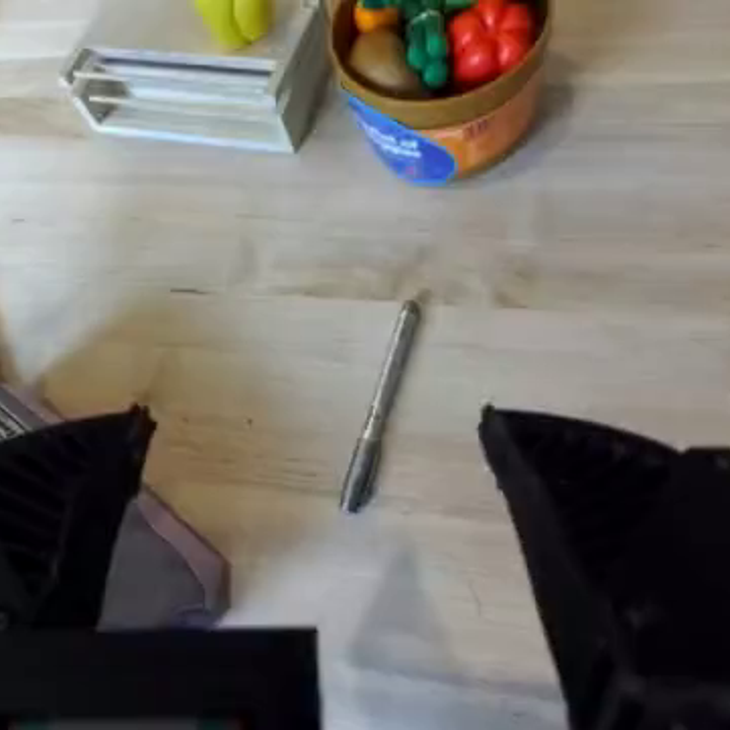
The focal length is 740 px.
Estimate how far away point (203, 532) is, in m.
0.464
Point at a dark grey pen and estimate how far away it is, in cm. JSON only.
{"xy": [361, 475], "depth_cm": 44.9}
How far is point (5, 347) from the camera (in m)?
0.557
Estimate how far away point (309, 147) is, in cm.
56.4
